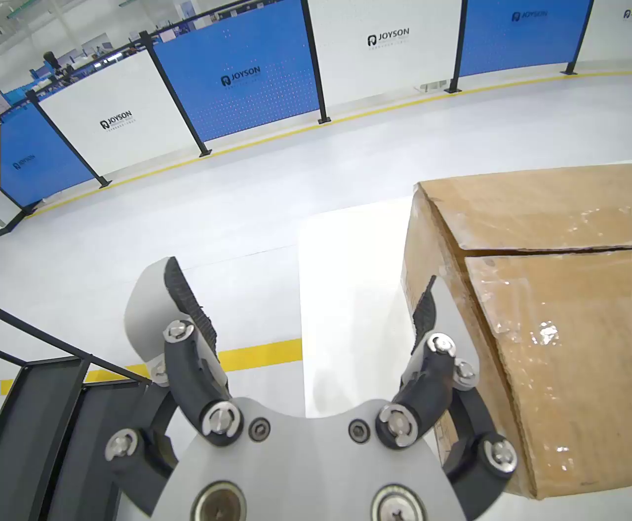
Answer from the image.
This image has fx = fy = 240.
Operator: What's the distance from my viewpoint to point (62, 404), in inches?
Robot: 28.0 inches
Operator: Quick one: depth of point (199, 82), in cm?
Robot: 222.0 centimetres
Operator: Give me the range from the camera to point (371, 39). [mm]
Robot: 2041 millimetres
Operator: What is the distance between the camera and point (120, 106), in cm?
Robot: 231.0 centimetres
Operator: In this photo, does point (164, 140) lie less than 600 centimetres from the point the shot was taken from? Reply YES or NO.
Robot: YES
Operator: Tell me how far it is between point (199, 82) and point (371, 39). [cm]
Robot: 167.5 centimetres
